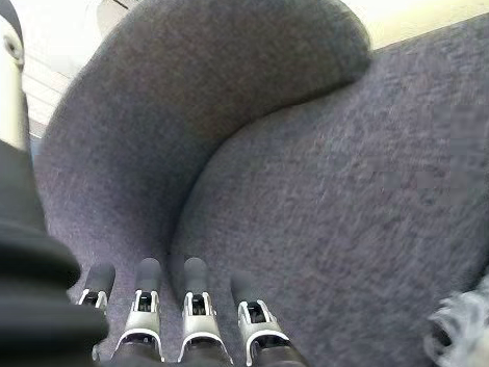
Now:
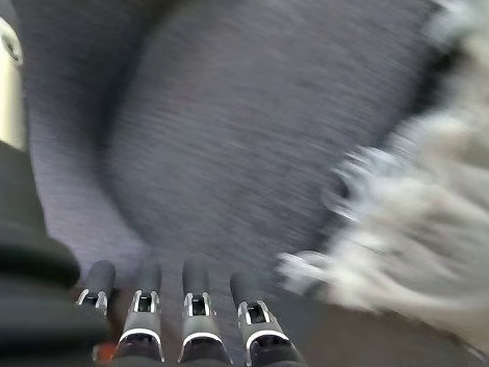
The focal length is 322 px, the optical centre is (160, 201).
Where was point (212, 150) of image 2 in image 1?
[286, 275]
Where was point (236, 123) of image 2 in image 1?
[310, 250]
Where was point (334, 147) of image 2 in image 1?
[425, 291]
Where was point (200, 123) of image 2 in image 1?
[269, 245]
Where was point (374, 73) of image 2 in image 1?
[453, 218]
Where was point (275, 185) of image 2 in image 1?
[364, 324]
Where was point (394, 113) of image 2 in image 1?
[482, 260]
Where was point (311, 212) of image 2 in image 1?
[413, 361]
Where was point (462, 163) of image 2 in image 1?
out of view
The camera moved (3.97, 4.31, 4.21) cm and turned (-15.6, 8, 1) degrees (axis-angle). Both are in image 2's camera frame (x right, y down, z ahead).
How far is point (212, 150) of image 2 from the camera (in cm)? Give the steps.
In image 1: (286, 275)
Lens distortion: small
With the camera's turn undone = (286, 275) rotated by (15.6, -8, -1) degrees = (235, 183)
Shift in y = 183 - 150 = 33 px
Pixels from centre = 183 - 201 = -18 px
Depth = (focal length * move down - pixels from centre * move ahead) / shift = (322 * 4.31 - (-18) * 4.21) / 33 = (1387.82 - (-75.78)) / 33 = 1463.6 / 33 = 44.4 cm
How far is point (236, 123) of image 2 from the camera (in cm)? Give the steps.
In image 1: (310, 250)
Lens distortion: small
With the camera's turn undone = (310, 250) rotated by (15.6, -8, -1) degrees = (258, 159)
Shift in y = 159 - 123 = 36 px
Pixels from centre = 159 - 201 = -42 px
Depth = (focal length * move down - pixels from centre * move ahead) / shift = (322 * 4.31 - (-42) * 4.21) / 36 = (1387.82 - (-176.82)) / 36 = 1564.64 / 36 = 43.5 cm
